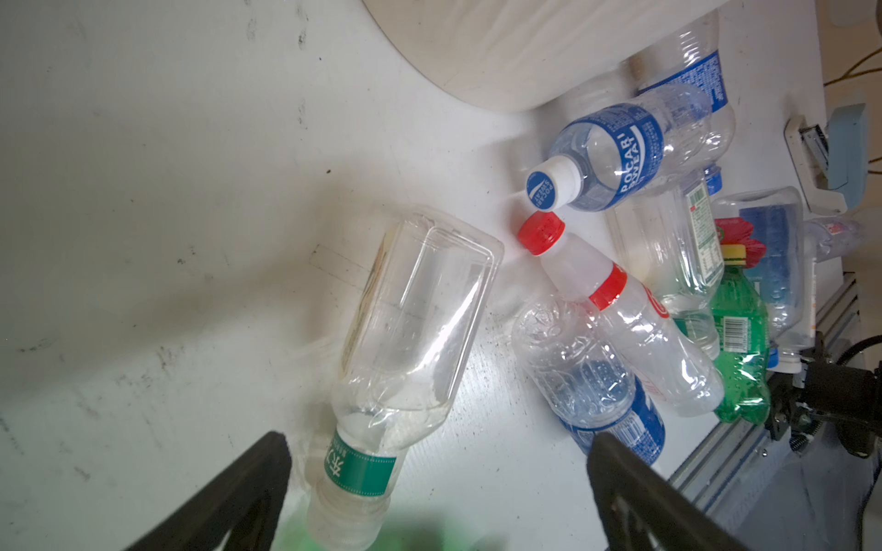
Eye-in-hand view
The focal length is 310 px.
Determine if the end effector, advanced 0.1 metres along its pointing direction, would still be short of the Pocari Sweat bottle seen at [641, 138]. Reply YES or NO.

YES

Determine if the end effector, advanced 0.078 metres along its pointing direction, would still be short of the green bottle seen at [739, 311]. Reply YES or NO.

YES

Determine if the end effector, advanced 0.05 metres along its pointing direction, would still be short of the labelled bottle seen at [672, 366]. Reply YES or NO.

YES

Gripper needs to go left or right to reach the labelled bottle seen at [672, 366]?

Right, I think.

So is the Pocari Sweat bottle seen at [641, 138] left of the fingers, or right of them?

Pretty sure it's right.

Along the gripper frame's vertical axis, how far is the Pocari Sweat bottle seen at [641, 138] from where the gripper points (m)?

It's 0.072 metres up.

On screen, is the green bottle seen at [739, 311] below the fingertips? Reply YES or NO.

NO.

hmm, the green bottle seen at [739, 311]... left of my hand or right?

It's right for the green bottle seen at [739, 311].

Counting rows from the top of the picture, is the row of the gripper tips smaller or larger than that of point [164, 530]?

The row number is smaller for the gripper tips.

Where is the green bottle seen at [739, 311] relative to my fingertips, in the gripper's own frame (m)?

In the end effector's frame, the offset from the fingertips to the green bottle seen at [739, 311] is 0.281 metres right, 0.070 metres down and 0.180 metres forward.

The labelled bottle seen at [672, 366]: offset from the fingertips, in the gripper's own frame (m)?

Move 0.174 metres right, 0.073 metres down and 0.114 metres forward.

